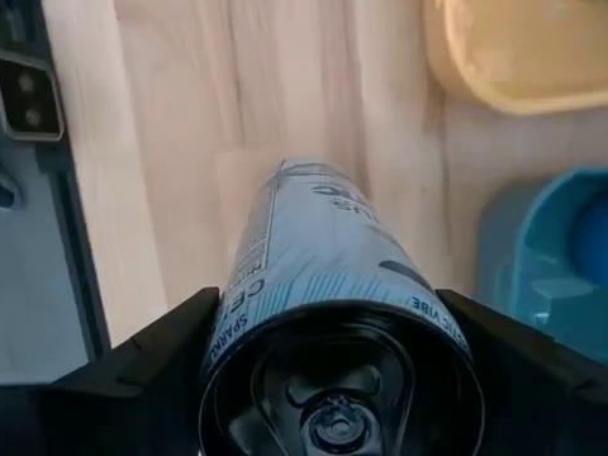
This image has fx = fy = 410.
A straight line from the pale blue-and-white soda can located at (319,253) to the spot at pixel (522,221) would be 127 millimetres long.
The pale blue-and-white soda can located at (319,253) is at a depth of 89 millimetres.
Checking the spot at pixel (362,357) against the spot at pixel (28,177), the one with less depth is the spot at pixel (362,357).
